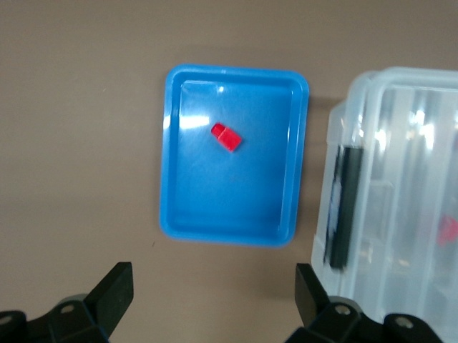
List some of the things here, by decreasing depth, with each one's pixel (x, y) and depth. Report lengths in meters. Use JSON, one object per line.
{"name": "blue plastic tray", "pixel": [248, 195], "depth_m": 0.561}
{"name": "small red plastic object", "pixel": [225, 135], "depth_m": 0.521}

